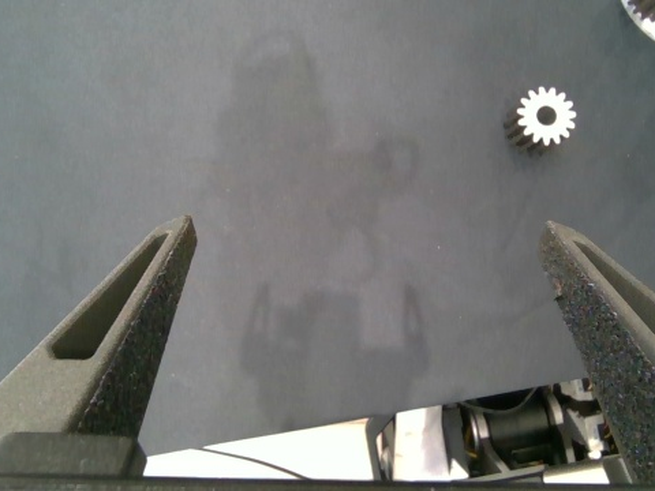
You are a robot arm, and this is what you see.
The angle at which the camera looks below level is 86 degrees.
